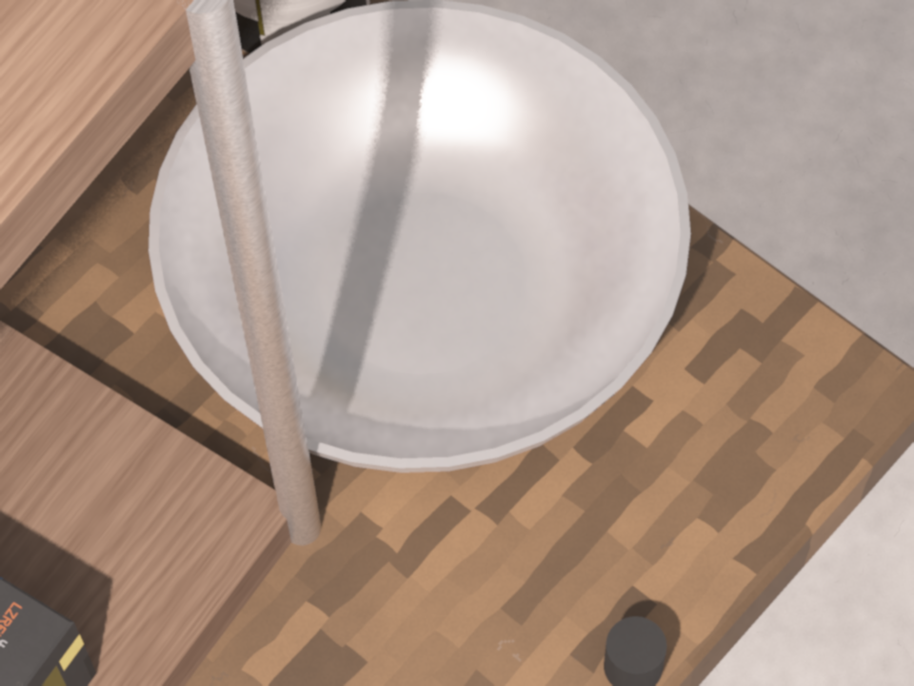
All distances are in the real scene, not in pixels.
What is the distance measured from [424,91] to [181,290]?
108mm

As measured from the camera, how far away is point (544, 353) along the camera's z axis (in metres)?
0.726

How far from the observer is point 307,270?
742mm

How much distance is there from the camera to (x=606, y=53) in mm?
1751

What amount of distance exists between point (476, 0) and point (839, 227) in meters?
0.324

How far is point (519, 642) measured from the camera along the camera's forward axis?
0.688 m

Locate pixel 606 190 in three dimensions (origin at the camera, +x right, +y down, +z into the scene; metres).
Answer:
(0.046, -0.048, 0.740)

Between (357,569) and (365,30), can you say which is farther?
(365,30)

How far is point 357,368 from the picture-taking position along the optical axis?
2.381 feet

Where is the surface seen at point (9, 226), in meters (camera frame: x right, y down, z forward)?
(-0.084, -0.022, 0.447)

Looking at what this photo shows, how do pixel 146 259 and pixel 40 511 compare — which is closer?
pixel 40 511

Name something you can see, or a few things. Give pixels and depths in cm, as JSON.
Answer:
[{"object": "bowl", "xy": [435, 233], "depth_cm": 74.8}]

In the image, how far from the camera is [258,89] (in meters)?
0.741

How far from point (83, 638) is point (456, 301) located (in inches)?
6.17

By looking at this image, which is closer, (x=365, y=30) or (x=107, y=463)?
(x=107, y=463)

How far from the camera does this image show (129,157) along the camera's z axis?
767 millimetres

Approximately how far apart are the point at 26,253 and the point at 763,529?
309 millimetres

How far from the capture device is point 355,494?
27.99 inches
